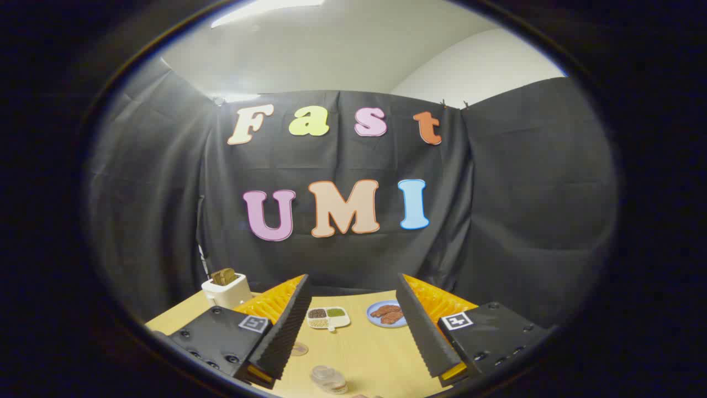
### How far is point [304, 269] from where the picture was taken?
87.8 centimetres

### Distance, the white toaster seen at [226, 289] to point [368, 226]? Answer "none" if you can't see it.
73.2 centimetres

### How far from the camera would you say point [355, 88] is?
207.0 centimetres

